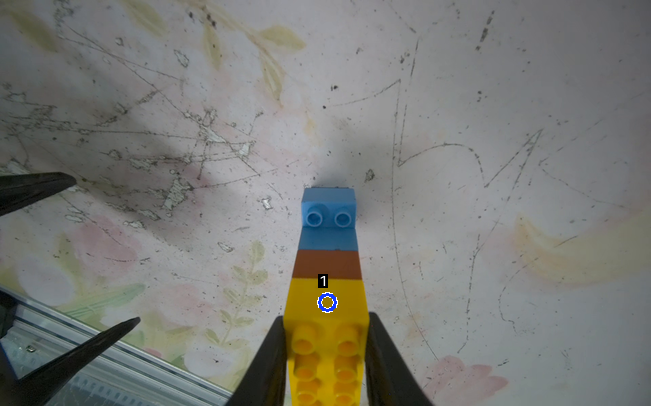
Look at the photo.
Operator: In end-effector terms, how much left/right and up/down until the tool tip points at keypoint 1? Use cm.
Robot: 0.1 centimetres right; 1.3 centimetres up.
